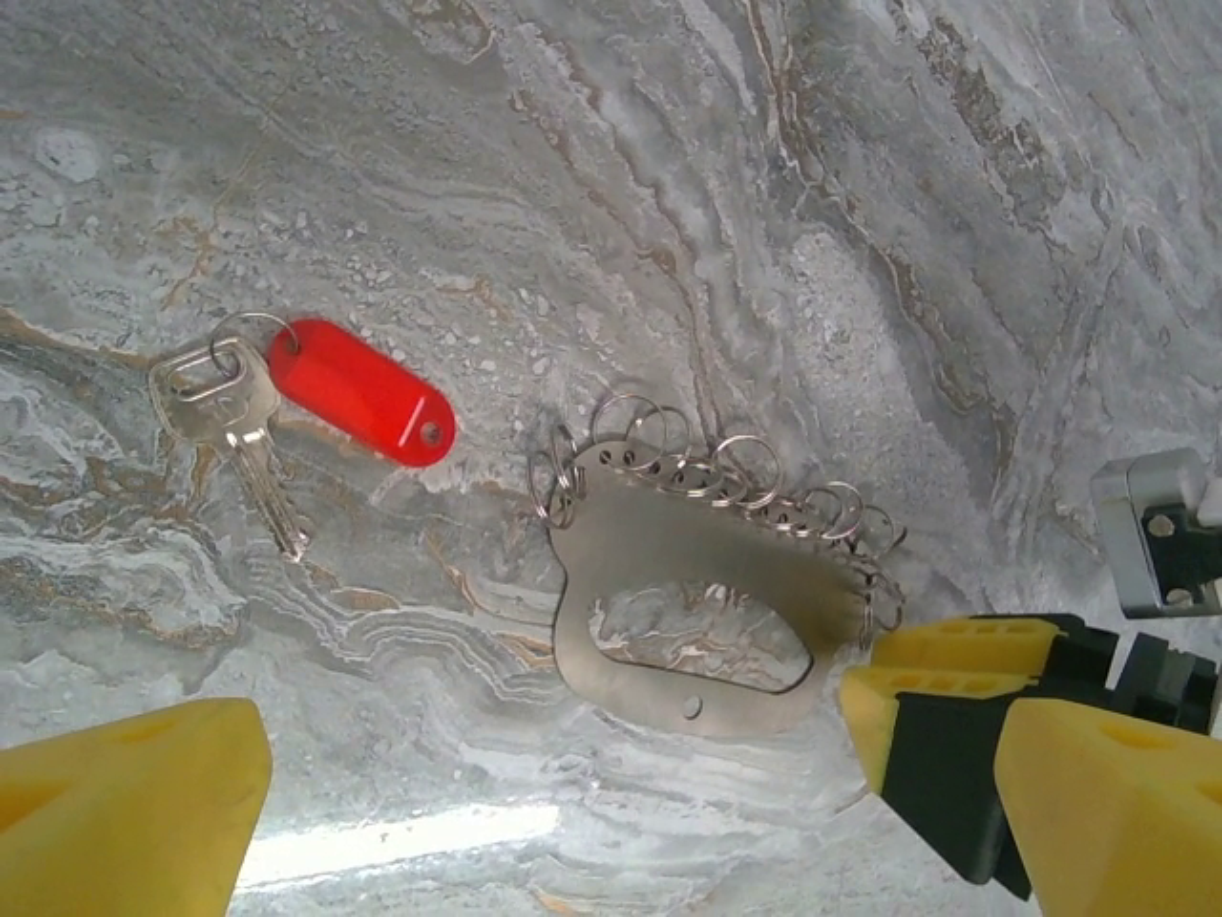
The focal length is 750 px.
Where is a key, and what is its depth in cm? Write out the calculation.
Position in the image: (218, 411)
Opposite edges: (195, 350), (282, 554)
Span in the image = √((282 - 195)² + (554 - 350)²) = 222 px
True span ≈ 5.0 cm
Distance from the camera = focal length × true span / span in the image = 750 × 5.0 / 222 = 16.9 cm
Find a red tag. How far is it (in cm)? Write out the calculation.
Position in the image: (325, 371)
Opposite edges: (276, 339), (451, 445)
Span in the image = √((451 - 276)² + (445 - 339)²) = 205 px
True span ≈ 4.8 cm
Distance from the camera = focal length × true span / span in the image = 750 × 4.8 / 205 = 17.6 cm
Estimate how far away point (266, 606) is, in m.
0.177
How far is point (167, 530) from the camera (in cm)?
16.4
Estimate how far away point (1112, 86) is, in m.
0.384
